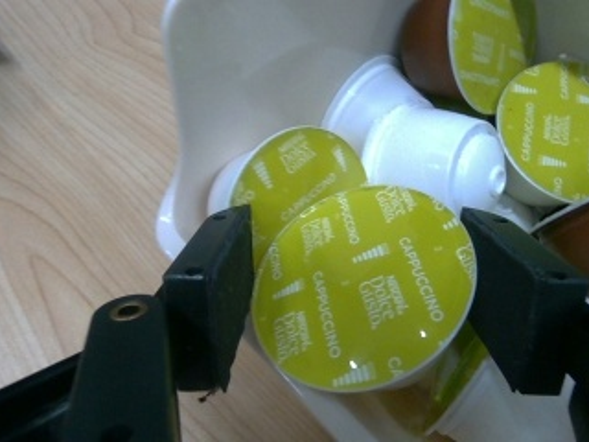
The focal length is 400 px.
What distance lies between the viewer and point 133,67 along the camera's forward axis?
24.6 cm

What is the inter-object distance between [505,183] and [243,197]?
0.270ft

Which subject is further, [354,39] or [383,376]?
[354,39]

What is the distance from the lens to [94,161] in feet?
0.66

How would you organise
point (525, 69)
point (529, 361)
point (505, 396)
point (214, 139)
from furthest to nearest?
point (525, 69), point (214, 139), point (505, 396), point (529, 361)

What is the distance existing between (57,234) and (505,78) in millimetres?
189

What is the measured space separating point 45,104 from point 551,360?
0.827 feet

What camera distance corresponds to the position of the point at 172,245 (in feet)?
0.38

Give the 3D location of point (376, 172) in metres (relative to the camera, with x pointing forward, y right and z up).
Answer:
(0.130, 0.027, 0.016)

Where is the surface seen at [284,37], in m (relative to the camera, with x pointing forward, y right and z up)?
(0.114, -0.003, 0.052)

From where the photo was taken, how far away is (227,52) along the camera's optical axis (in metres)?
0.10

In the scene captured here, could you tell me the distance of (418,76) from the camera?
0.474 ft

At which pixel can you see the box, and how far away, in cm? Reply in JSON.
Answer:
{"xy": [229, 56], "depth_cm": 10.5}

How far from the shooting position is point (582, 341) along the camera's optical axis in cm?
6.5

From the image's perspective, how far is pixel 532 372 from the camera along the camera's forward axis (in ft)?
0.23

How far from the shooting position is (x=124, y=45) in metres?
0.26

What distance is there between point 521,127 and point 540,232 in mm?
43

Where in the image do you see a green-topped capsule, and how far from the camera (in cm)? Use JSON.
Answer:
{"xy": [363, 286], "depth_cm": 8.0}

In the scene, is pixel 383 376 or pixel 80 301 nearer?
pixel 383 376
